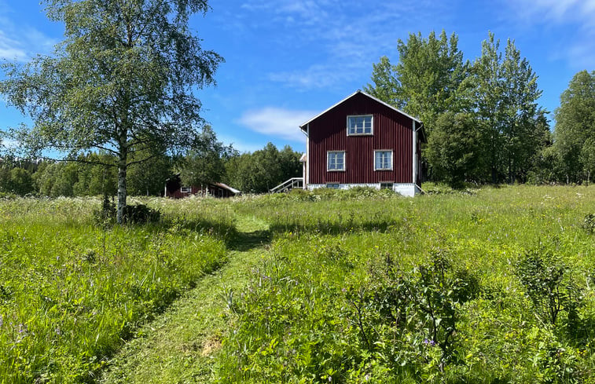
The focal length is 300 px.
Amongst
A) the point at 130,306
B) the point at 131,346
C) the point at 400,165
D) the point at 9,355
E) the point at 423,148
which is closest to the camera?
the point at 9,355

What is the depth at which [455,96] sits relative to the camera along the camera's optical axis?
4203 centimetres

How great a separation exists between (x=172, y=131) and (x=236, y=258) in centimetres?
604

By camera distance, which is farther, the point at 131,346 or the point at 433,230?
the point at 433,230

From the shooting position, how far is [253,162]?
78.4 metres

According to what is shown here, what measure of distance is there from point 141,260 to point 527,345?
6788 mm

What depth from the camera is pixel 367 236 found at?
8.40 meters

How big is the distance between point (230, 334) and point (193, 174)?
2272 inches

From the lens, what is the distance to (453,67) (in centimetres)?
4612

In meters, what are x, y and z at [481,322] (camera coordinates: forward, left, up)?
(3.57, -2.21, -1.57)

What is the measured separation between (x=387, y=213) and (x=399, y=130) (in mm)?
17023

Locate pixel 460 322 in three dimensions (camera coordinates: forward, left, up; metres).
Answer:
(3.63, -1.99, -1.60)

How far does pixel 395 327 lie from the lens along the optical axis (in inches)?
125

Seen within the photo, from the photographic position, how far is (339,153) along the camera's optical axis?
2870 centimetres

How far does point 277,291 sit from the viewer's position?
472 centimetres

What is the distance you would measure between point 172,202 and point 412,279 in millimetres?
19112

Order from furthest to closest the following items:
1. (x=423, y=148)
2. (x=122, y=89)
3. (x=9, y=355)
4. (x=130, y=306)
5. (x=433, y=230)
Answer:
(x=423, y=148)
(x=122, y=89)
(x=433, y=230)
(x=130, y=306)
(x=9, y=355)

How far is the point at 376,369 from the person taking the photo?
275 cm

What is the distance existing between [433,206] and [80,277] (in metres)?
14.1

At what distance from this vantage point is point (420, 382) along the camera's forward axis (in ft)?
9.05

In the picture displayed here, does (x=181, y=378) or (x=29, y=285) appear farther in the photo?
(x=29, y=285)

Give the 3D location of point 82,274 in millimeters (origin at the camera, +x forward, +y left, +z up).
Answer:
(5445, 3949, -1513)

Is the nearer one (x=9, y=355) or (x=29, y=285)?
(x=9, y=355)
